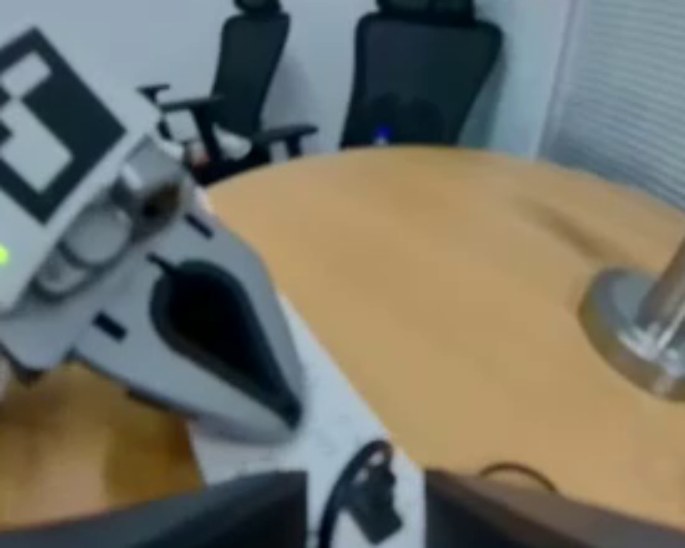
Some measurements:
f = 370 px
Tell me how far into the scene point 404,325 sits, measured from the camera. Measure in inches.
Maybe 11.6 inches.
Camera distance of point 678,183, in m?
Its depth is about 0.587 metres.
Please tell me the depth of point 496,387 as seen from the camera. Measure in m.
Estimated at 0.245 metres.
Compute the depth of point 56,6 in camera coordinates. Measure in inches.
Roughly 51.2 inches.
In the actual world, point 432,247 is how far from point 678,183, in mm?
627 millimetres
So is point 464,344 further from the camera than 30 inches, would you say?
no
